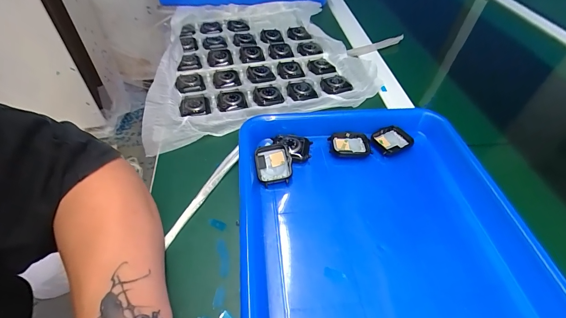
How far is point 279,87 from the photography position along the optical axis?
0.414 m

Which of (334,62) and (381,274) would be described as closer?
(381,274)

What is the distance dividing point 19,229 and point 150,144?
0.150 m

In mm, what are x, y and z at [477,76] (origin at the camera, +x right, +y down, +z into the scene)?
(857, -366, 1295)

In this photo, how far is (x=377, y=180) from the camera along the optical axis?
0.328 metres

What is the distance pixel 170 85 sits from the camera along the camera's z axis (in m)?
0.389

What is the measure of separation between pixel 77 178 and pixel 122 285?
0.103 metres

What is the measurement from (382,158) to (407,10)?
0.633 metres

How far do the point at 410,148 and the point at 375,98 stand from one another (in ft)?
0.380

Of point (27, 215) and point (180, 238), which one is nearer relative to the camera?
point (27, 215)

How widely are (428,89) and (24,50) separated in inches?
56.27

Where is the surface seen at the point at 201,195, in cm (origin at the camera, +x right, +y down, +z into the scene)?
(-8.2, 3.7, 29.8)

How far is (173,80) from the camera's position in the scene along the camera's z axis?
1.309ft

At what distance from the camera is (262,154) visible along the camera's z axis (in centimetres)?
32.8

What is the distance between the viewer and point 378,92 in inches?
16.92

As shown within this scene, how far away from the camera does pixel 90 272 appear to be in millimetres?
188

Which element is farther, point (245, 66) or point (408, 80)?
point (408, 80)

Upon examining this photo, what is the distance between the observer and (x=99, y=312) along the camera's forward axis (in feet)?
0.563

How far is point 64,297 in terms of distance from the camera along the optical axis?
0.907 meters

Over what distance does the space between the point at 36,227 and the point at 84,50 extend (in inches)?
50.48

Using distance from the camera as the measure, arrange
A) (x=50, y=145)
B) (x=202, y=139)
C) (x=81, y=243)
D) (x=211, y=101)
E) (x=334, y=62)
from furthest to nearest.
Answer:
1. (x=334, y=62)
2. (x=211, y=101)
3. (x=202, y=139)
4. (x=50, y=145)
5. (x=81, y=243)

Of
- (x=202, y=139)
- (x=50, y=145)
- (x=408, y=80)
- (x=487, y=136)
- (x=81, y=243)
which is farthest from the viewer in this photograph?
(x=487, y=136)

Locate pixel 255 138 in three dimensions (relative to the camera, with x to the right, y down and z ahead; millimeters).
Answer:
(-32, -24, 339)
